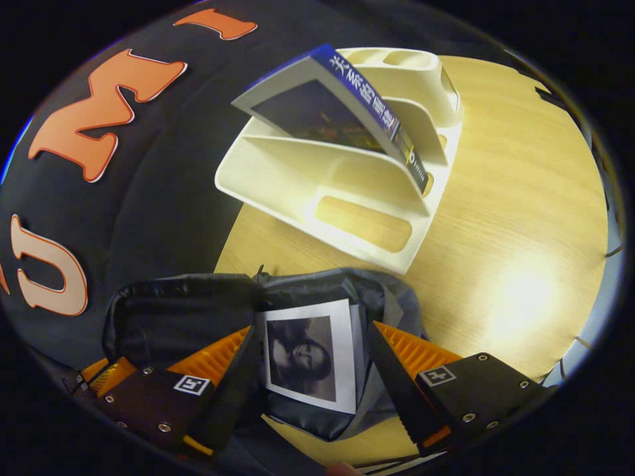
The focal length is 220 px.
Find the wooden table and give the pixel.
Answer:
(507, 199)

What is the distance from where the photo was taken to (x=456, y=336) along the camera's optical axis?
6.81 inches

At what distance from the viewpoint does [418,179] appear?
0.730 feet

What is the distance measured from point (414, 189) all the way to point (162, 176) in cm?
49.7

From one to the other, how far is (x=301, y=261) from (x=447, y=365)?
309 mm

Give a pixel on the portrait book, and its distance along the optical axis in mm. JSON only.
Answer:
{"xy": [308, 370], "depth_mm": 225}

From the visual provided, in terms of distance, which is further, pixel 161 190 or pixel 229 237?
pixel 229 237

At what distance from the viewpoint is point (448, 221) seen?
0.218 m

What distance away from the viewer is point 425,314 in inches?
8.21

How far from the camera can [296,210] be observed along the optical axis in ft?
1.177

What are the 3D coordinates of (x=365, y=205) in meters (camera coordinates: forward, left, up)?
(0.309, -0.072, 0.055)

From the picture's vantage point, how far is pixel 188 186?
433mm

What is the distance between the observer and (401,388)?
69 mm

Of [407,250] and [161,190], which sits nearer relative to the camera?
[407,250]

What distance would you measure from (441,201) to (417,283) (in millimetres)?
119

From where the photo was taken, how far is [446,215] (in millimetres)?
221

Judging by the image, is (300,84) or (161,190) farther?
(161,190)

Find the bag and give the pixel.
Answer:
(176, 310)

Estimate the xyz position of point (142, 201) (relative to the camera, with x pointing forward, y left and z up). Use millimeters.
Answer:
(357, 399, 101)

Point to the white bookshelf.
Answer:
[342,191]
